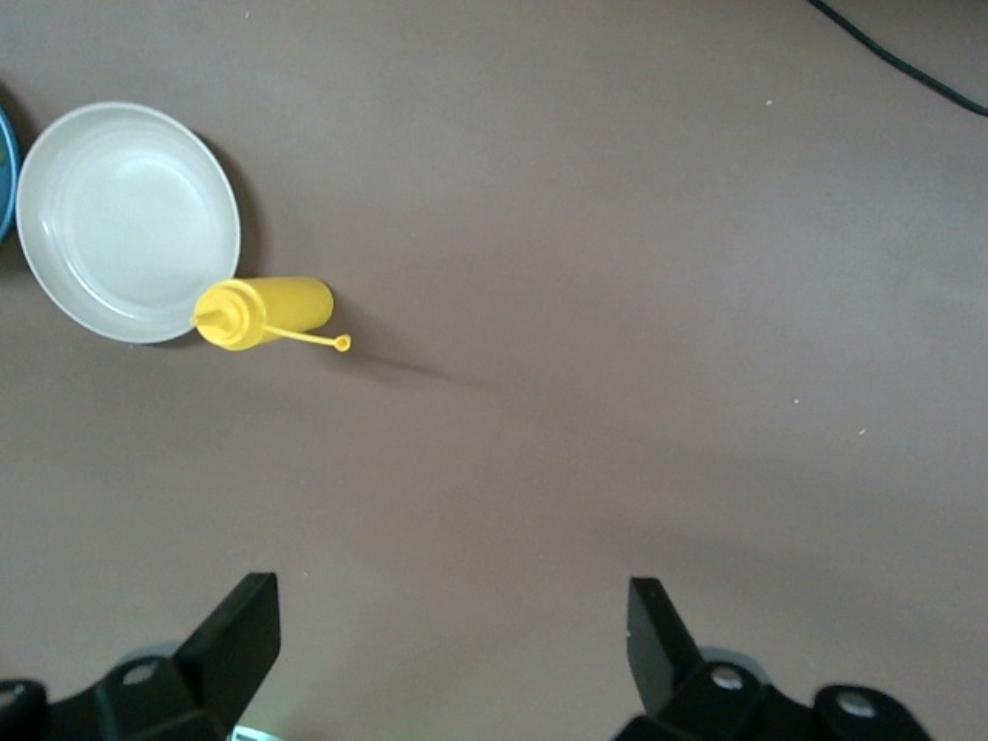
left or right of the jaws: the yellow squeeze bottle at (244, 312)
Reply in plain English. Pretty sure it's left.
Which way, up or down in the wrist camera picture, should the jaws move so they point straight at the yellow squeeze bottle at (244, 312)? Reply in plain English. Up, in the camera frame.
Along the gripper's pointing direction, how far is the fingertip plane from the yellow squeeze bottle at (244, 312), in inches? No need to be exact. Reply in plain English. About 9 inches.
